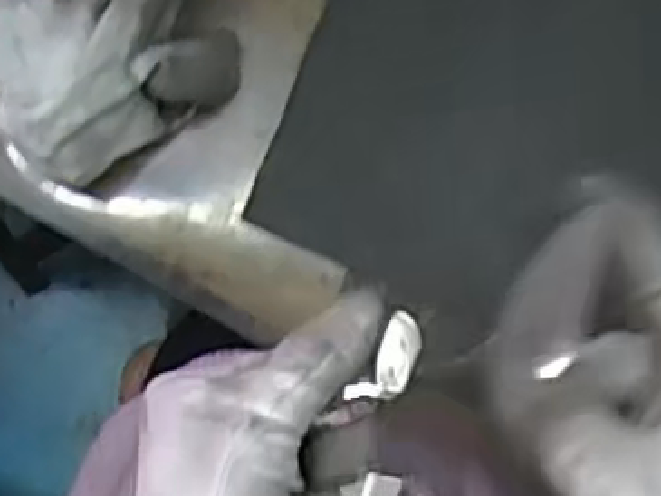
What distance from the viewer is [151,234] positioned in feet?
1.42

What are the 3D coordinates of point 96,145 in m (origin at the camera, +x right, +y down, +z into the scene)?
(-0.084, -0.037, 0.403)

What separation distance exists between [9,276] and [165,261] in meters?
0.81

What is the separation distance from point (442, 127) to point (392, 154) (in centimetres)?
2.0

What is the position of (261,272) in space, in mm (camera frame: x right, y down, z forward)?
(-27, 9, 435)

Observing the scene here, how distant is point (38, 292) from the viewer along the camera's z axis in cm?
118.5

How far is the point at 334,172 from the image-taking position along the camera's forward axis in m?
0.43

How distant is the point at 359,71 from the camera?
0.43 metres

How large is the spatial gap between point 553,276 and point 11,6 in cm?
19.8

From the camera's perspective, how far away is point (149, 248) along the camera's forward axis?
1.424 feet

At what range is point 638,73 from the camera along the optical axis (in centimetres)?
43.0

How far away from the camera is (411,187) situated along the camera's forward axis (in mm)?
429

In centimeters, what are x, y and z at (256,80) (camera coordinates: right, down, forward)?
(-2.9, -6.4, 44.1)

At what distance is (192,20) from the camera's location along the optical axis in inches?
17.34

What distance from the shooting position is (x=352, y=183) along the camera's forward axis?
1.419 feet
